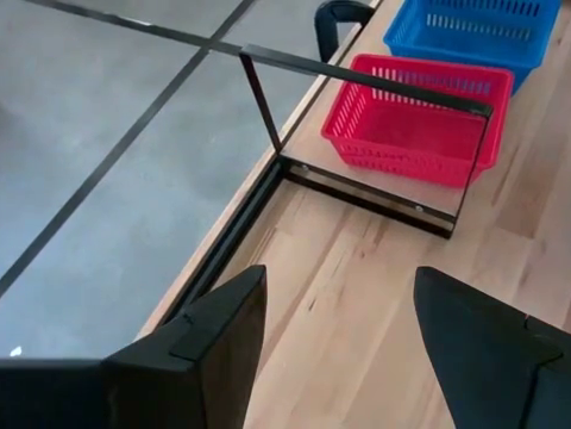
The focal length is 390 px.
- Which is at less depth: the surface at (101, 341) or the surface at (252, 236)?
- The surface at (252, 236), it seems.
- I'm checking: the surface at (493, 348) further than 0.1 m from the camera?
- no
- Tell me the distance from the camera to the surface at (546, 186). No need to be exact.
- About 0.38 m from the camera.
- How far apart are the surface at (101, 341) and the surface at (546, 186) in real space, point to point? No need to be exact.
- They're about 1.42 m apart.
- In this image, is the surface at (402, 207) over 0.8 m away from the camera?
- no
